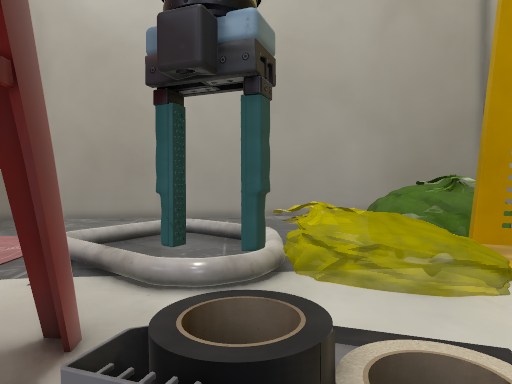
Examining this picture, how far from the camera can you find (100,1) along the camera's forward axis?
50.12 inches

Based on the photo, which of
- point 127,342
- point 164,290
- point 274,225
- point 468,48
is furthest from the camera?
point 468,48

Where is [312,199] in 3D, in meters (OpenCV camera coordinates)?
(0.203, 0.027, 1.349)

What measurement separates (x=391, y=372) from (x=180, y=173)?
0.625ft

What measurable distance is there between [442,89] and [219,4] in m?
1.359

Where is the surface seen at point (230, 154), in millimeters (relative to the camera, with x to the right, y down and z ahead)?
(-90, -132, 1323)

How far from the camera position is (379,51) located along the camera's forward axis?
134.3 cm

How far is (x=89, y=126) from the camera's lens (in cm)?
128.8

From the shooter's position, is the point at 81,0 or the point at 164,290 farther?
the point at 81,0

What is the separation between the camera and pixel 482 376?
0.726 feet

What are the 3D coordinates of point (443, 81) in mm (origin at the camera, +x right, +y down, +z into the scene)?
(679, -400, 1363)

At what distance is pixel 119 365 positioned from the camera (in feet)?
0.737

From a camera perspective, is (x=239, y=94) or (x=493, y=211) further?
(x=239, y=94)

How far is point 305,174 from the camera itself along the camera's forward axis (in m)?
1.344

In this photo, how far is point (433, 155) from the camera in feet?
4.501

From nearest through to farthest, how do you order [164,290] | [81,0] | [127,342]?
[127,342] → [164,290] → [81,0]

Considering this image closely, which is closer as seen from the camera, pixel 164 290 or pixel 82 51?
pixel 164 290

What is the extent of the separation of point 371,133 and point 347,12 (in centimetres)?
43.4

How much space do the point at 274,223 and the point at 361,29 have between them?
0.770 metres

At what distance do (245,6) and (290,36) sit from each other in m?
1.172

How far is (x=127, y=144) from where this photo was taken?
129.9 centimetres

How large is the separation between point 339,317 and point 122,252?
12.58 inches

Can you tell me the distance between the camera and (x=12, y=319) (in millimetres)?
380
